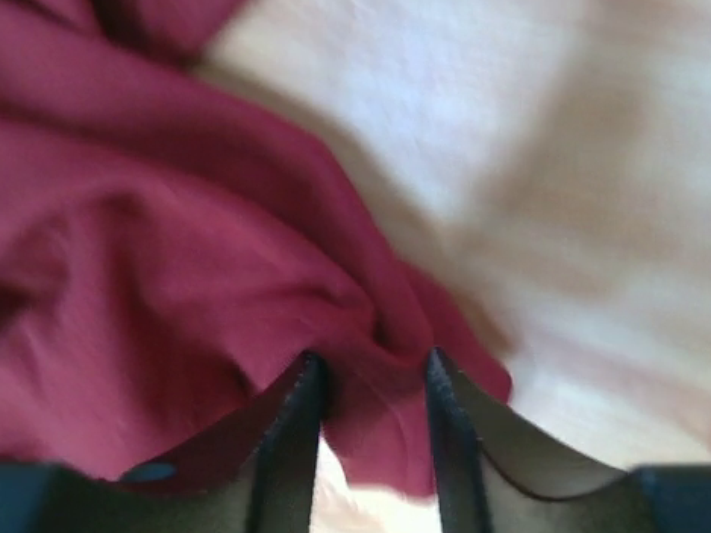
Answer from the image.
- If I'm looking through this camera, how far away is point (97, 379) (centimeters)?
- Roughly 15.5 cm from the viewpoint.
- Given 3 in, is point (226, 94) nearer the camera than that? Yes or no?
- no
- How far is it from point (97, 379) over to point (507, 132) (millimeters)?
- 121 mm
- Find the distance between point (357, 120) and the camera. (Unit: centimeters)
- 15.2 cm or so.
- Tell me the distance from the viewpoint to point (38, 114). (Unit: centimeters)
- Somewhere near 15.4 cm.
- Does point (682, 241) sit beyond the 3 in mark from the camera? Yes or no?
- yes
